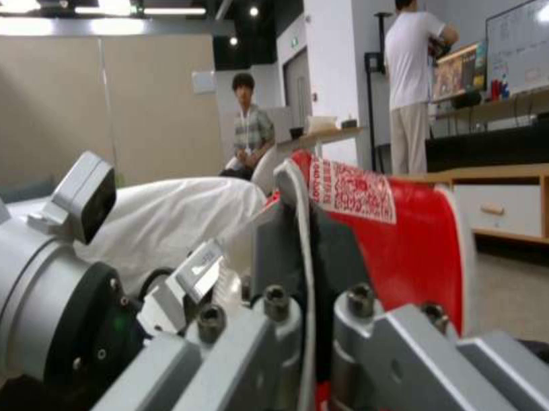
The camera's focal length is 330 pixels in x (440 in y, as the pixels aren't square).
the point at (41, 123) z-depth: 323 cm
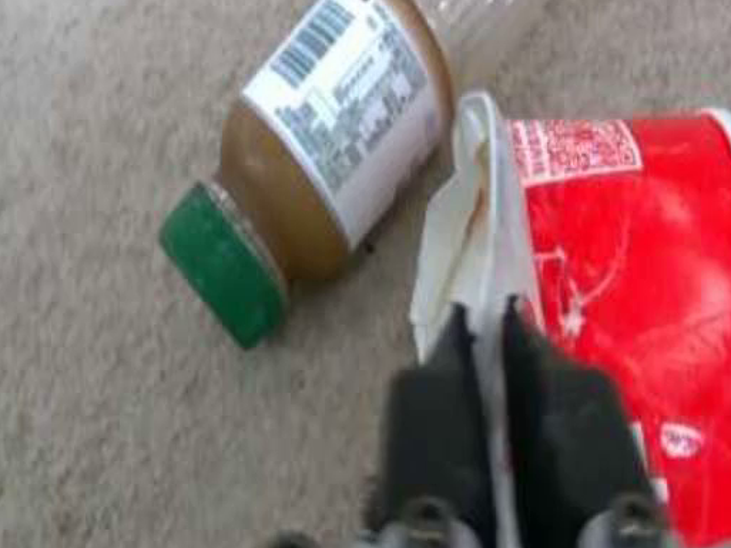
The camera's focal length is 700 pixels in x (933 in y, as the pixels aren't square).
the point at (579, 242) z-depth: 17 cm
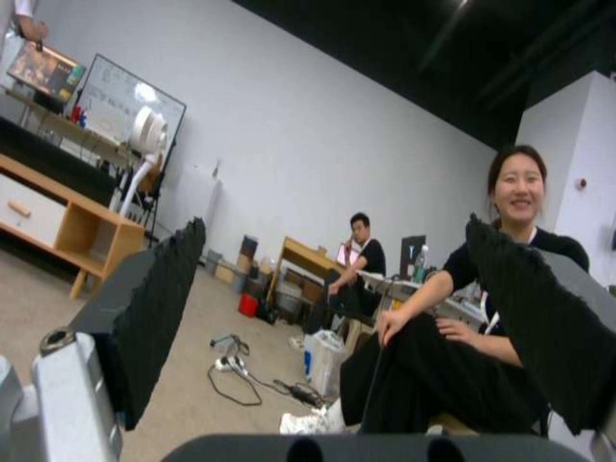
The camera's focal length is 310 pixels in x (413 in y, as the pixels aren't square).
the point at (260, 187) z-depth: 486 cm
